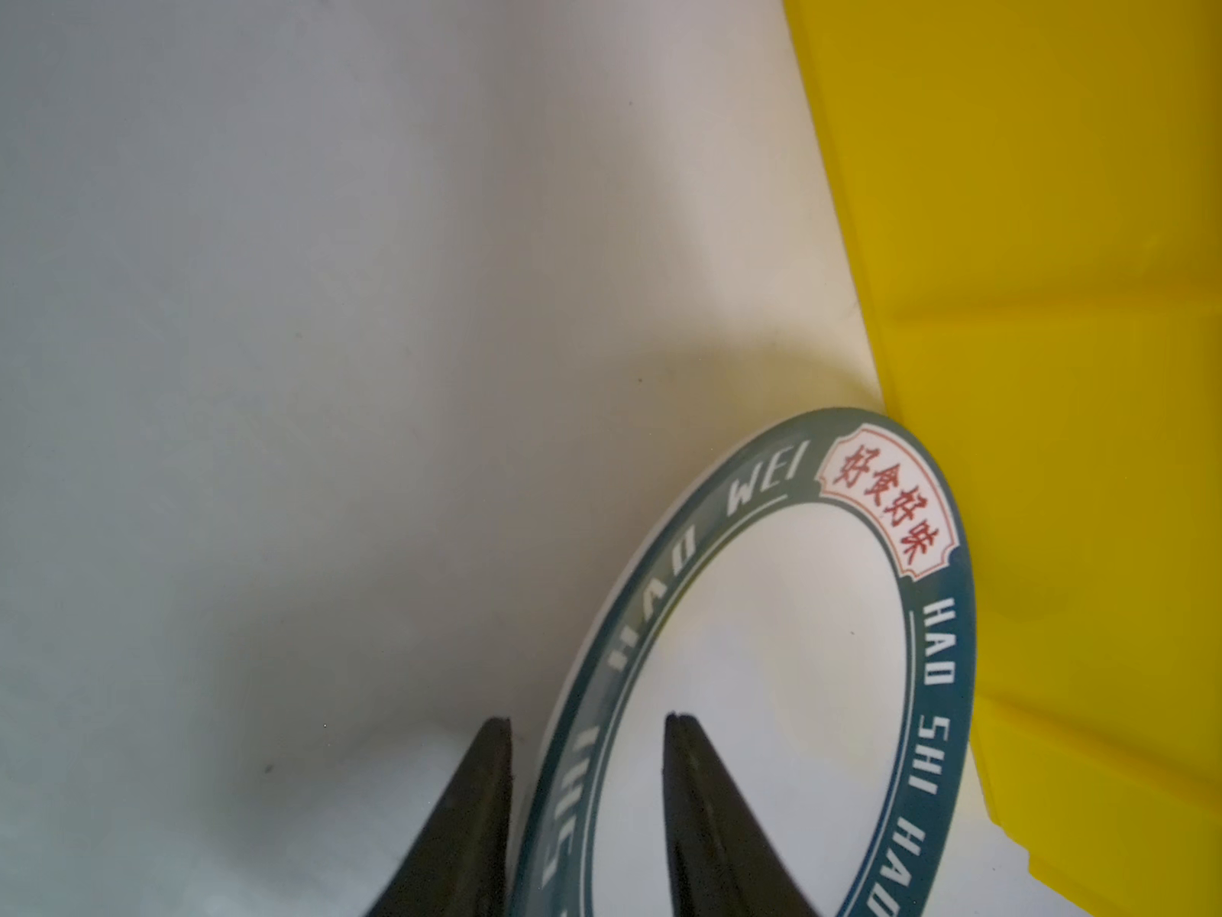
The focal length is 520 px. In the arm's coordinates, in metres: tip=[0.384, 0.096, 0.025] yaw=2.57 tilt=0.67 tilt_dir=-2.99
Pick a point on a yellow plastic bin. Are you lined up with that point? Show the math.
Yellow plastic bin: at (1080, 157)
Where the gripper would land if lowered vertically: (590, 749)
Error right in the picture ≈ 0.088 m
Error up in the picture ≈ 0.104 m
Picture right, in the arm's axes = (cos(yaw), sin(yaw)) = (cos(2.57), sin(2.57)) = (-0.841, 0.541)
Picture up, in the arm's axes = (-sin(yaw), cos(yaw)) = (-0.541, -0.841)
Move = error right * picture right + error up * picture up = 0.088 * (-0.841, 0.541) + 0.104 * (-0.541, -0.841) = (-0.130, -0.040) m
Target = tip + move = (0.384, 0.096) + (-0.130, -0.040) = (0.254, 0.056) m
Distance to move = sqrt((-0.130)^2 + (-0.040)^2) = 0.136 m
Lined up (within 0.02 m)? 0.136 >= 0.02, so no
